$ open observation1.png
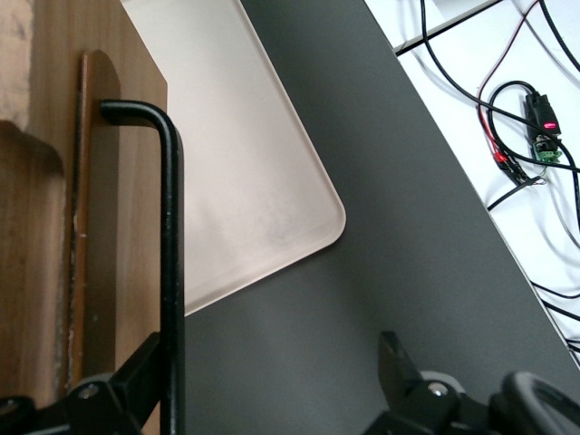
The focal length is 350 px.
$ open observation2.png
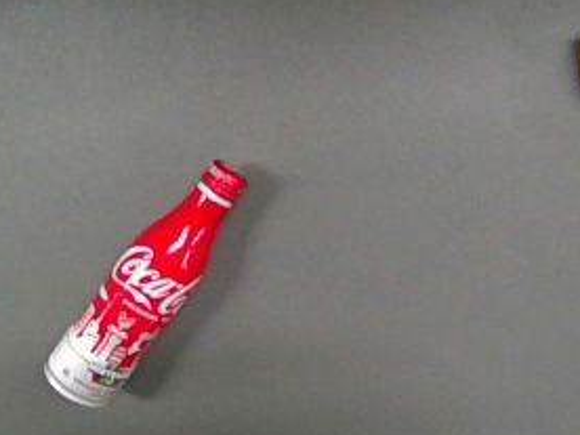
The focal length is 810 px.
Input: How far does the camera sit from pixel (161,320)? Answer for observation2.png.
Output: 56.7 cm.
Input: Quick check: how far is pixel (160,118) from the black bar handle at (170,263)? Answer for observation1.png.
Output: 6.4 cm.
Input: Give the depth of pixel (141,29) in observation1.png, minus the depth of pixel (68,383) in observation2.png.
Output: -14.4 cm.
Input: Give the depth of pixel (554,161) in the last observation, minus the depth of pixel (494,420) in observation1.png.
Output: 46.2 cm.
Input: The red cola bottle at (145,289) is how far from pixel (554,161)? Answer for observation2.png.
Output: 29.2 cm.
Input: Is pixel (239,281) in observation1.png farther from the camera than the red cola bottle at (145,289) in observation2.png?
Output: No.
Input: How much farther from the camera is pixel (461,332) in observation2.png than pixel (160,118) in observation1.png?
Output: 41.9 cm.
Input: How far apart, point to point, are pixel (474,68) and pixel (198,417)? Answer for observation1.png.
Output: 55.5 cm.
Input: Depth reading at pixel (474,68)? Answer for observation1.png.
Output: 46.5 cm.
